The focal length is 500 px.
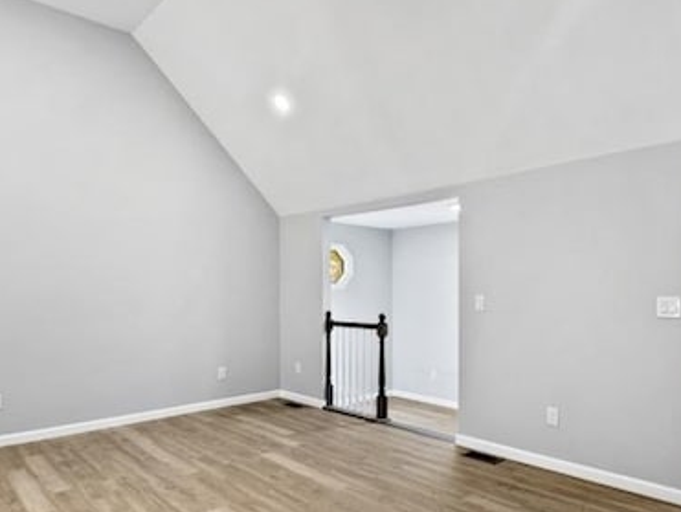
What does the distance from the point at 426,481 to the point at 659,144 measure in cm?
264

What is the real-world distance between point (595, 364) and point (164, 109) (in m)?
4.58

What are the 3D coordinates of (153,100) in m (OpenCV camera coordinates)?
(-1.86, -1.53, 5.14)

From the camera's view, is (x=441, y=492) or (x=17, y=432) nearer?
(x=441, y=492)

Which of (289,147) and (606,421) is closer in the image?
(606,421)

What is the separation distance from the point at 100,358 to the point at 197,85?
2788 mm

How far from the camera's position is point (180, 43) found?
187 inches

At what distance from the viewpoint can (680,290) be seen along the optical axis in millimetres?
2995

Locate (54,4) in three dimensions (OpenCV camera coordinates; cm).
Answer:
(-247, -215, 456)

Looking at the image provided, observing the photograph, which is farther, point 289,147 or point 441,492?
point 289,147

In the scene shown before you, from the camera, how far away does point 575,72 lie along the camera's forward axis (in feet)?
9.97

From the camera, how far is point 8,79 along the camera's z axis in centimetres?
433

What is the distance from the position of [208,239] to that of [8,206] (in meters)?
1.81

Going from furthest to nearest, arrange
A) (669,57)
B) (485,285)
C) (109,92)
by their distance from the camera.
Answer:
(109,92) > (485,285) > (669,57)

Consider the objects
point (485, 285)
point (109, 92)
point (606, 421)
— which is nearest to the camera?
point (606, 421)

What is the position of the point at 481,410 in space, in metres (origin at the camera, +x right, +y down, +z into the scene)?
(1.16, 1.27, 3.93)

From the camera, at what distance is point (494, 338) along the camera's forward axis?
3892 millimetres

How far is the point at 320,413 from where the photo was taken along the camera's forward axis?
16.9 ft

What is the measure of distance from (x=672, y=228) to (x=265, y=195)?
4.12 meters

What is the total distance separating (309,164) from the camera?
5.04 metres

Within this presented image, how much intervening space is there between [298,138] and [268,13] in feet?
3.76

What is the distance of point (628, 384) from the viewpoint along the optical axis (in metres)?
3.16

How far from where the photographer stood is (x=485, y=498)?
118 inches
